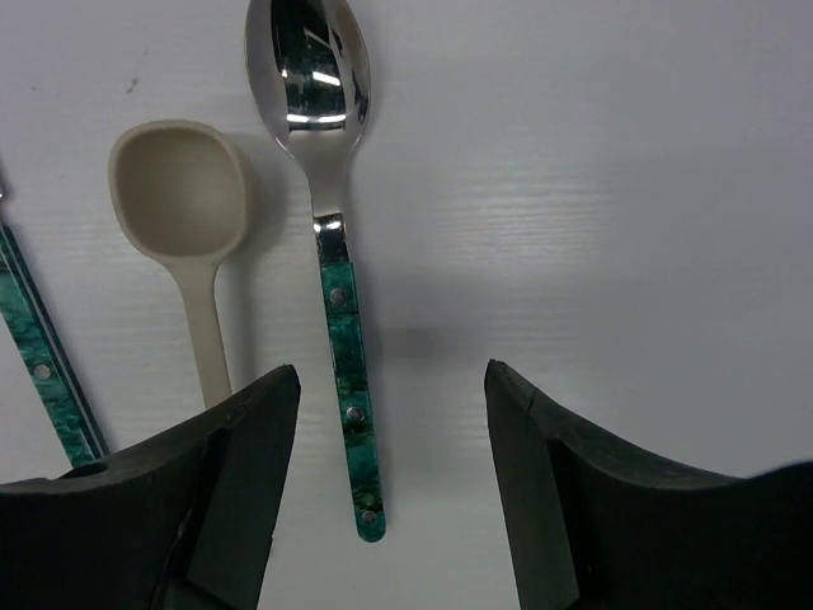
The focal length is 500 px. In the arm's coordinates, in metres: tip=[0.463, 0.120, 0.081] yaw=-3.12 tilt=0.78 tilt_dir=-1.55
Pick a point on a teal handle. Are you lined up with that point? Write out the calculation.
Teal handle: pixel (337, 319)
Where the gripper would land if lowered straight down: (396, 345)
Offset right in the picture ~ -0.022 m
Offset up in the picture ~ 0.011 m
Picture right, in the arm's axes = (cos(yaw), sin(yaw)) = (cos(-3.12), sin(-3.12)) = (-1.000, -0.022)
Picture up, in the arm's axes = (-sin(yaw), cos(yaw)) = (0.022, -1.000)
Move = offset right * picture right + offset up * picture up = -0.022 * (-1.000, -0.022) + 0.011 * (0.022, -1.000) = (0.022, -0.011) m
Goal = tip + move = (0.463, 0.120) + (0.022, -0.011) = (0.485, 0.109) m
Distance to move = sqrt(0.022**2 + (-0.011)**2) = 0.025 m
Lined up (within 0.02 m)? 0.025 >= 0.02, so no
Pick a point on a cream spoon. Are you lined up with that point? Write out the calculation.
Cream spoon: pixel (179, 191)
Where the gripper would land if lowered straight down: (396, 345)
Offset right in the picture ~ -0.075 m
Offset up in the picture ~ 0.059 m
Picture right, in the arm's axes = (cos(yaw), sin(yaw)) = (cos(-3.12), sin(-3.12)) = (-1.000, -0.022)
Picture up, in the arm's axes = (-sin(yaw), cos(yaw)) = (0.022, -1.000)
Move = offset right * picture right + offset up * picture up = -0.075 * (-1.000, -0.022) + 0.059 * (0.022, -1.000) = (0.076, -0.057) m
Goal = tip + move = (0.463, 0.120) + (0.076, -0.057) = (0.539, 0.063) m
Distance to move = sqrt(0.076**2 + (-0.057)**2) = 0.095 m
Lined up (within 0.02 m)? 0.095 >= 0.02, so no
